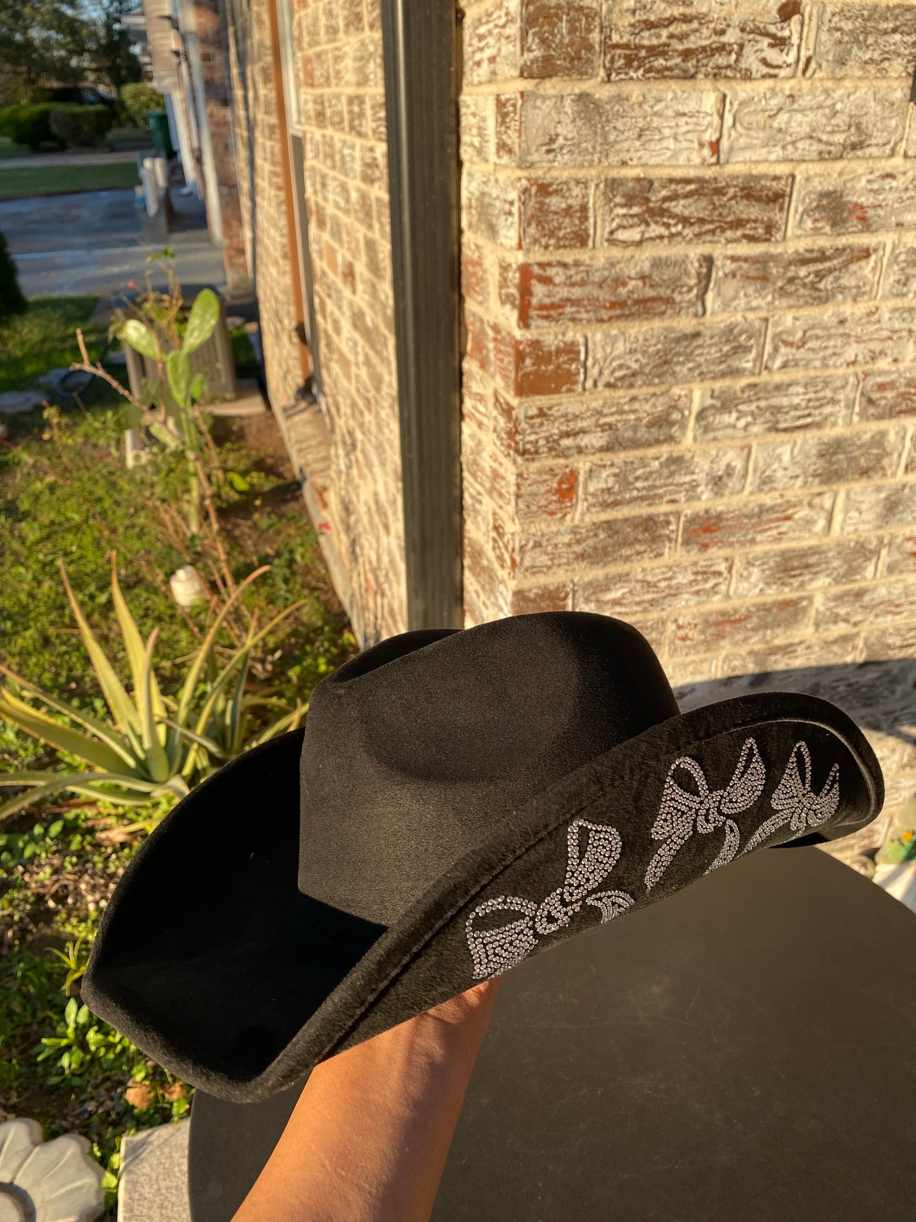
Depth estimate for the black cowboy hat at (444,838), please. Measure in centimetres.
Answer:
I'd say 54 cm.
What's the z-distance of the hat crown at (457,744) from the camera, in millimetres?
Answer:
Close to 555 mm.
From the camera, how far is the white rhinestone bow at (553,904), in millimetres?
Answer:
It's about 488 mm away.
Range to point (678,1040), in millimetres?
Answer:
I'd say 715 mm.
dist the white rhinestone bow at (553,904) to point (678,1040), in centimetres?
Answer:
approx 28 cm
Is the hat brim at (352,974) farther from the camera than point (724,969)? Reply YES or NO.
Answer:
NO
